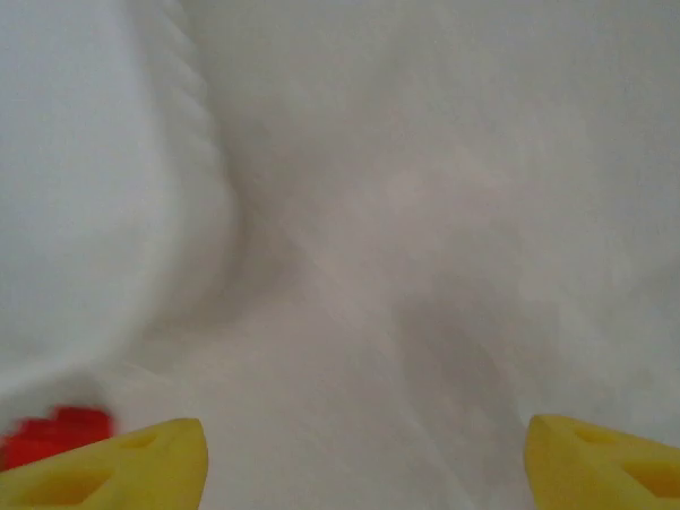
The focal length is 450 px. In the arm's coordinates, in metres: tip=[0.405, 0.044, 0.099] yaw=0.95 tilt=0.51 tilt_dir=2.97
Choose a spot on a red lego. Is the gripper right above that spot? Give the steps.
Red lego: pixel (74, 426)
Going straight down, the gripper lands at: (413, 362)
Error right in the image ≈ -0.146 m
Error up in the image ≈ -0.030 m
Image right, in the arm's axes = (cos(yaw), sin(yaw)) = (cos(0.95), sin(0.95)) = (0.582, 0.813)
Image up, in the arm's axes = (-sin(yaw), cos(yaw)) = (-0.813, 0.582)
Move = error right × image right + error up × image up = -0.146 × (0.582, 0.813) + (-0.030) × (-0.813, 0.582) = (-0.061, -0.136) m
Target = tip + move = (0.405, 0.044) + (-0.061, -0.136) = (0.344, -0.092) m
Distance to move = √((-0.061)² + (-0.136)²) = 0.149 m
Lined up (within 0.02 m)? 0.149 ≥ 0.02, so no
